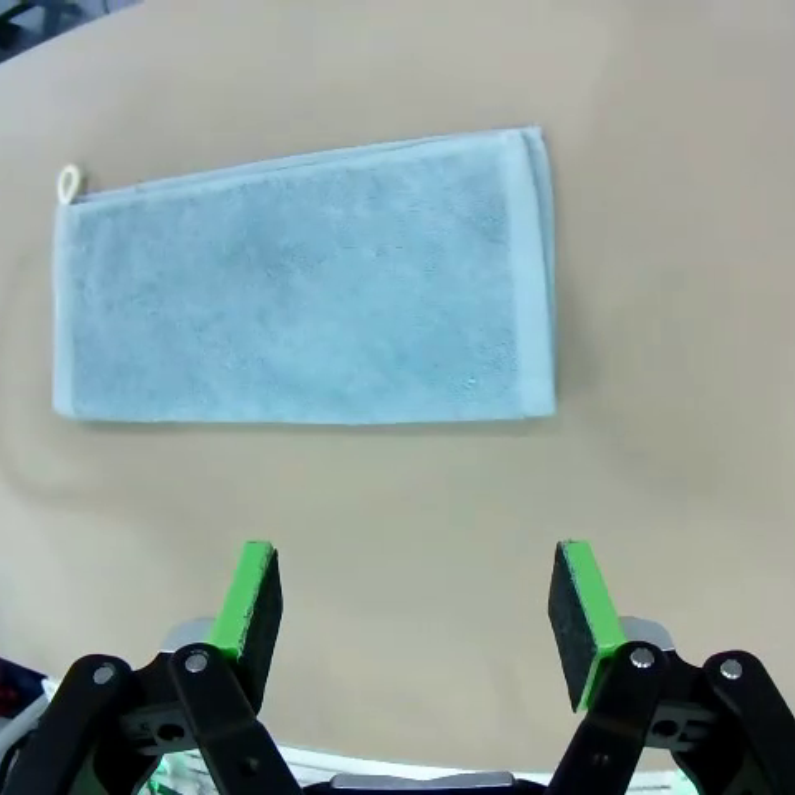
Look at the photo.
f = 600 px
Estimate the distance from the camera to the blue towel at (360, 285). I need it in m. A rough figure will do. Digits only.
0.36
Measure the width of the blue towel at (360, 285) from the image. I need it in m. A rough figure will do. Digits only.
0.17
